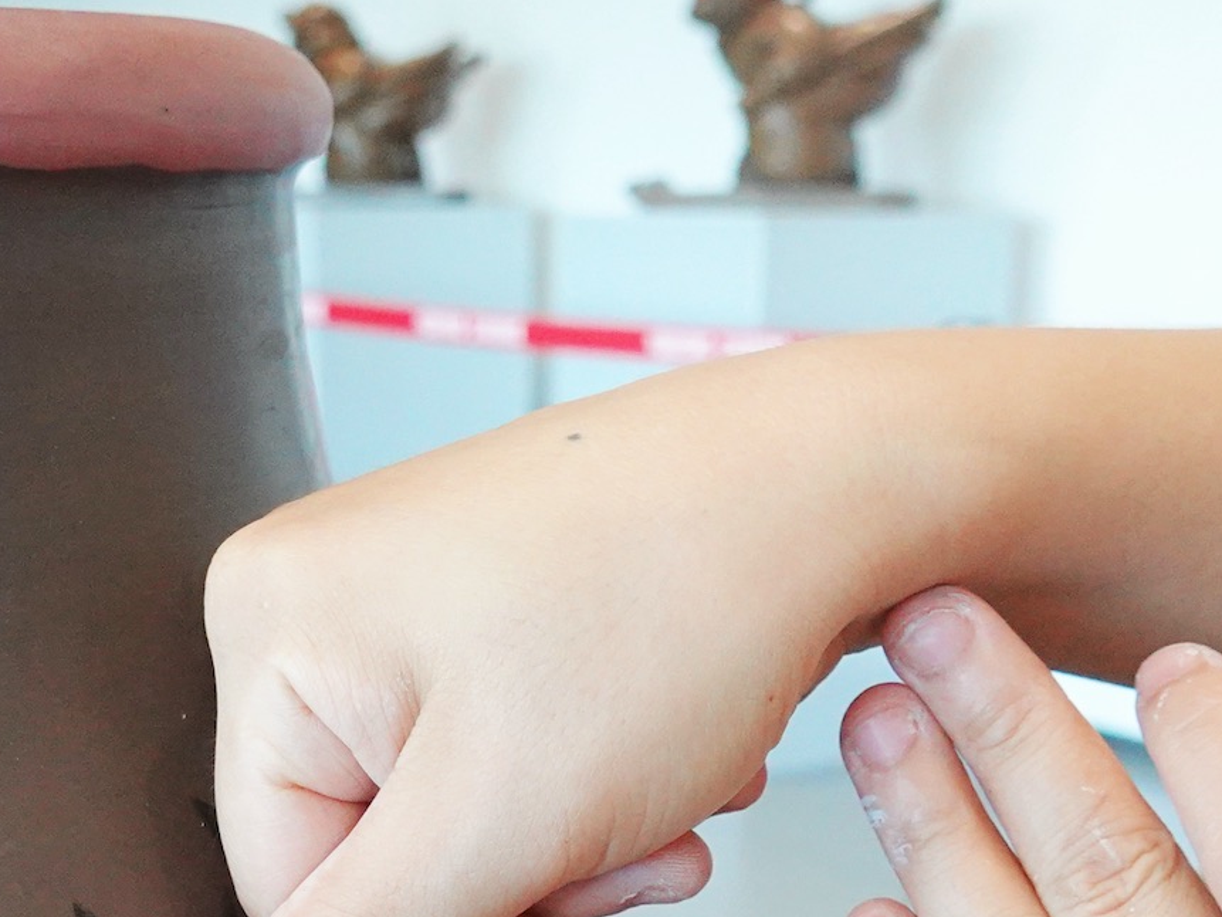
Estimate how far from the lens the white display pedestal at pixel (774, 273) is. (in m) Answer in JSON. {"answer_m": 2.31}
